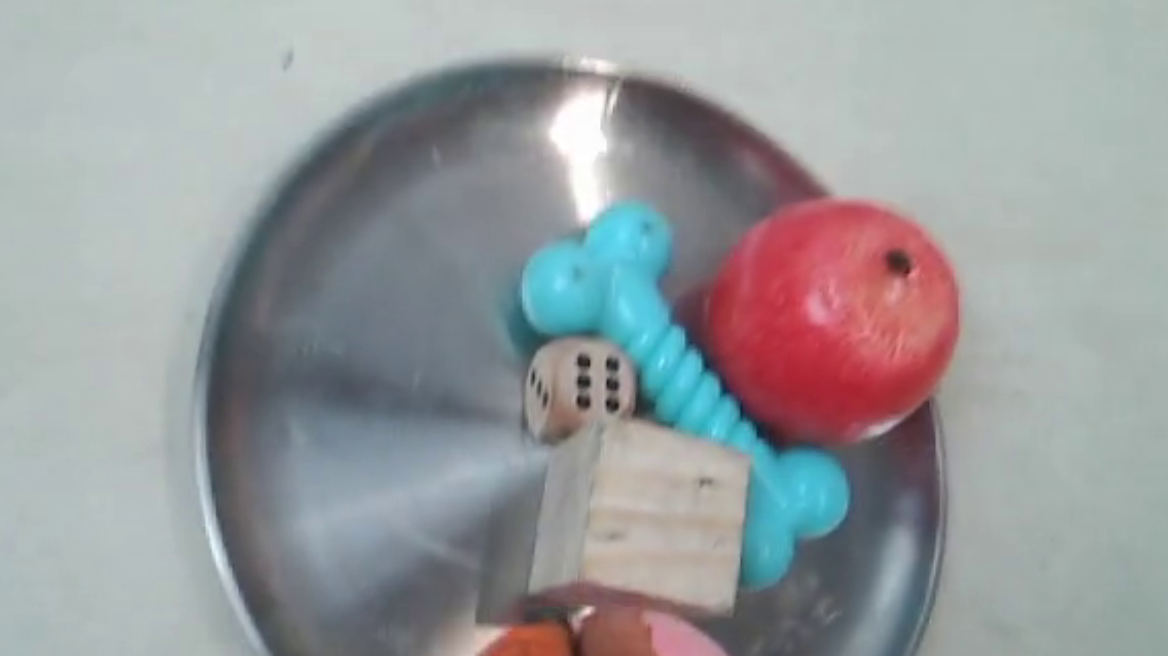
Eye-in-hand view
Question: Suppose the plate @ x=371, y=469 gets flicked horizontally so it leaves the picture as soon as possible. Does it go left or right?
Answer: Left.

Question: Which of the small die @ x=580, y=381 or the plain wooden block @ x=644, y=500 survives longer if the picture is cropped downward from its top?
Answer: The plain wooden block.

